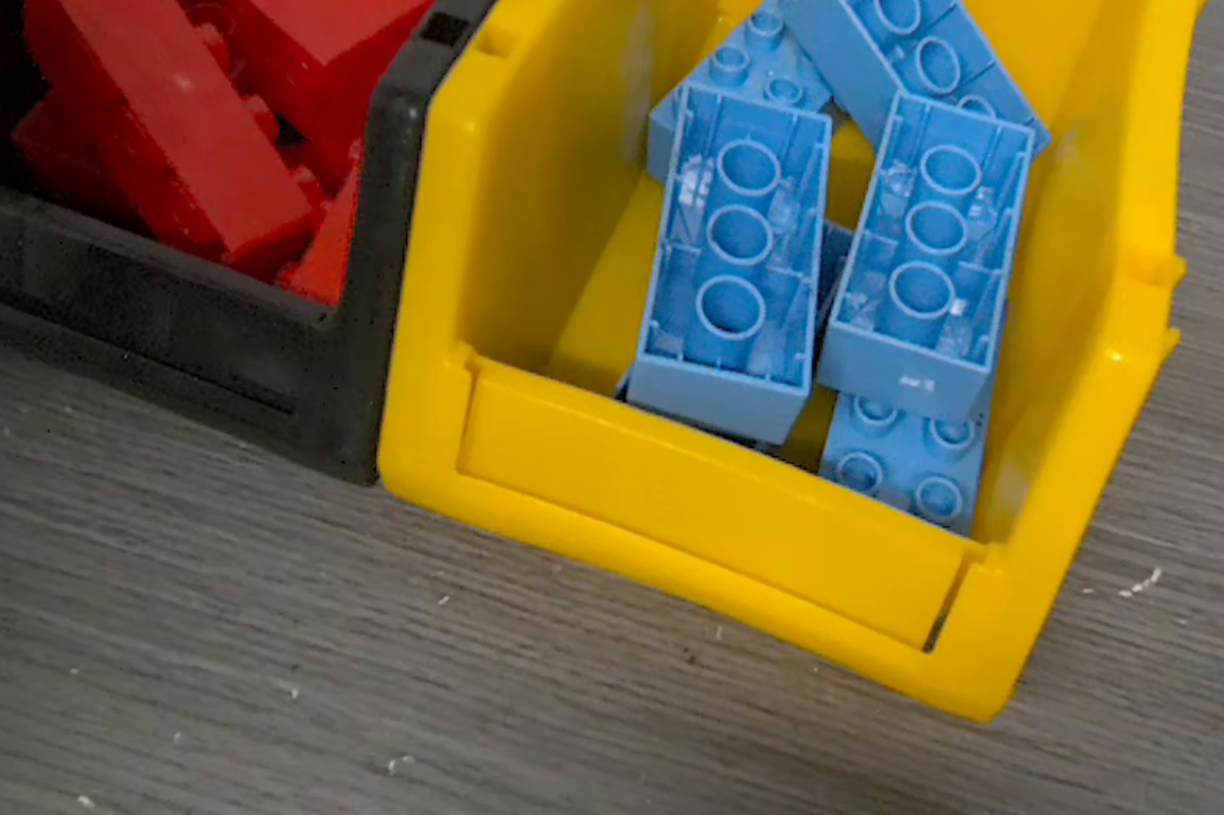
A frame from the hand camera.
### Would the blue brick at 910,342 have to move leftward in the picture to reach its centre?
Yes

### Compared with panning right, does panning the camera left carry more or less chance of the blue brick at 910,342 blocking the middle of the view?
Less

